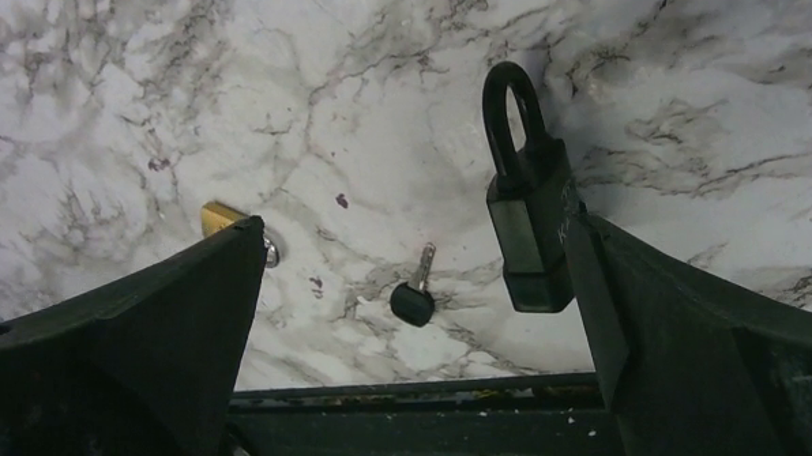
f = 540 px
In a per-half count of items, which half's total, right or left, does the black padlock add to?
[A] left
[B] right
B
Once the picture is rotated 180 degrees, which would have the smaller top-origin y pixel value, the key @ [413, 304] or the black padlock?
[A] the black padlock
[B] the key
B
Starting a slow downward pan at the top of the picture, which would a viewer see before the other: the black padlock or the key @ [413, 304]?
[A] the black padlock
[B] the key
A
